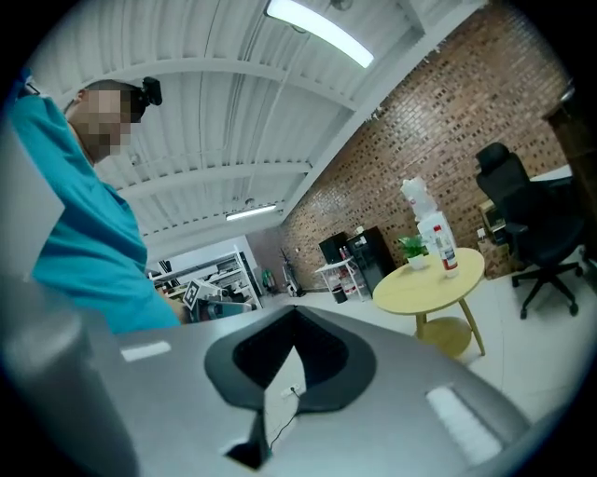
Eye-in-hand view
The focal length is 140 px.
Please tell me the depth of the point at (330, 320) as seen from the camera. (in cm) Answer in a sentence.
From the lens, the point at (330, 320) is about 7.9 cm away.
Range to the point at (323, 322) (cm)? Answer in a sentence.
The point at (323, 322) sits 7.6 cm from the camera.
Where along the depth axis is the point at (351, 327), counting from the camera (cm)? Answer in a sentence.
The depth of the point at (351, 327) is 6.9 cm.
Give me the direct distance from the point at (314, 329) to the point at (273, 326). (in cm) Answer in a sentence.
The actual distance between the point at (314, 329) and the point at (273, 326) is close to 2.6 cm.
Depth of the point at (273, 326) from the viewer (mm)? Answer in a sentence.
The z-distance from the camera to the point at (273, 326) is 79 mm.
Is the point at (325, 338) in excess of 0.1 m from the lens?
No.
